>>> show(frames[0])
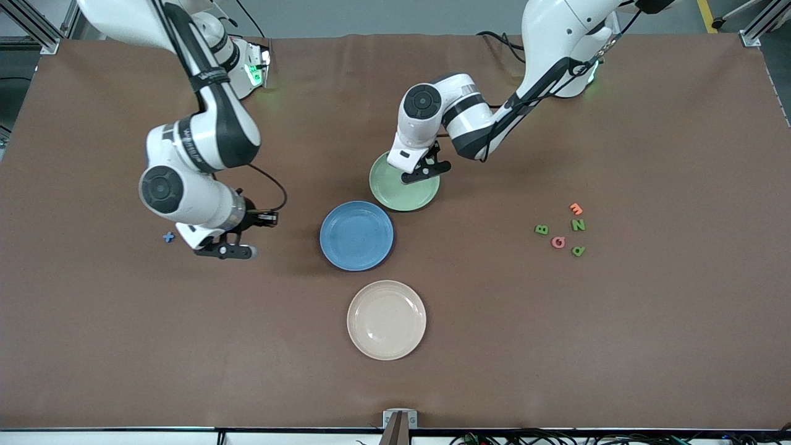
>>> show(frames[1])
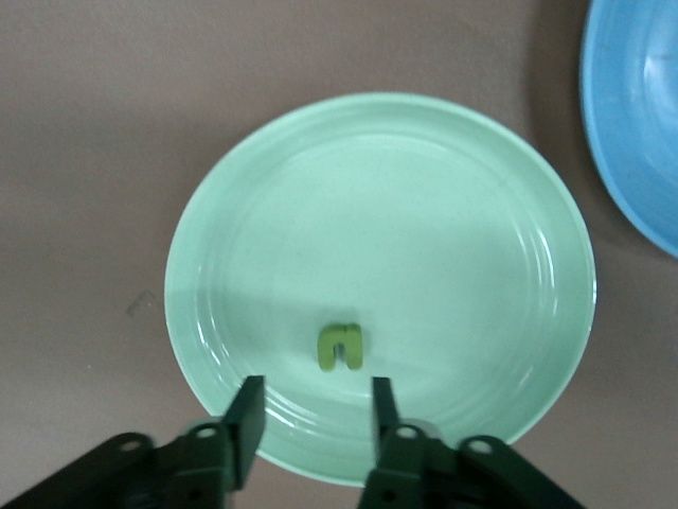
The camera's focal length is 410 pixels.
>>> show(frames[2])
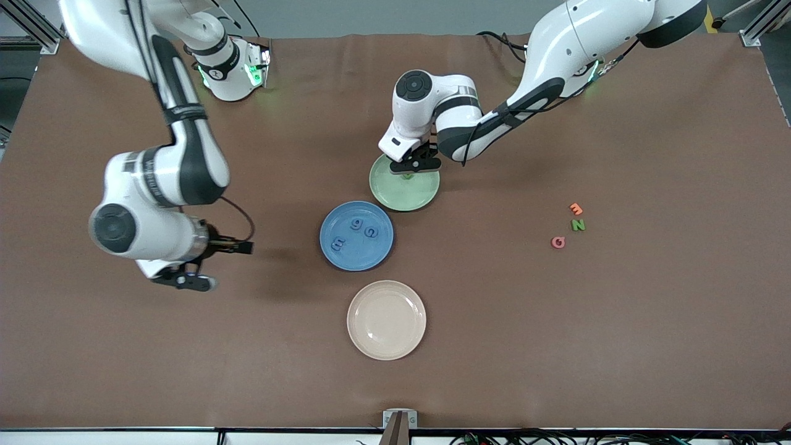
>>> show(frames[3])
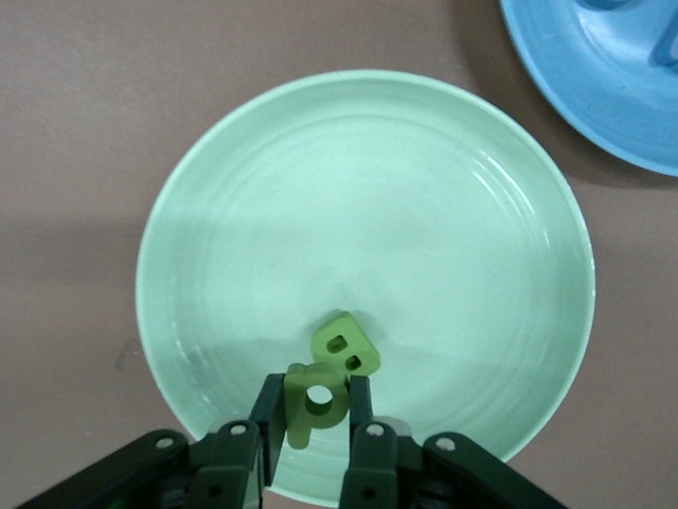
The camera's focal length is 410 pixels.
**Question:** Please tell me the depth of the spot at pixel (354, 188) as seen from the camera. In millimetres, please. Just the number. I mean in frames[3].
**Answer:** 189

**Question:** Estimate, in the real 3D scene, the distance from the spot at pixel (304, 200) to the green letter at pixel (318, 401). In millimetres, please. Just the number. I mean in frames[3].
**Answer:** 89

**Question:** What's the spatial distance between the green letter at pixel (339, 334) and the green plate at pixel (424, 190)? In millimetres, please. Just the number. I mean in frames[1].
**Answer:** 83

